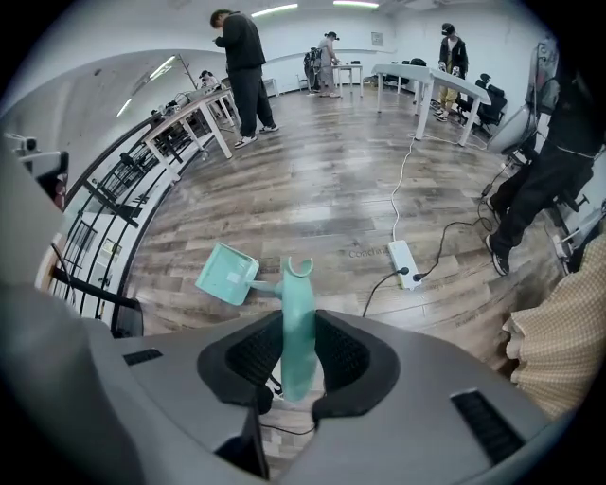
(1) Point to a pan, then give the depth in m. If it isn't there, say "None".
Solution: (228,274), 0.612 metres
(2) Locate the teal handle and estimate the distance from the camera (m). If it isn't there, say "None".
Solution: (295,332), 0.096 metres
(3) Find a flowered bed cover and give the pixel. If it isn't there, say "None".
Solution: None
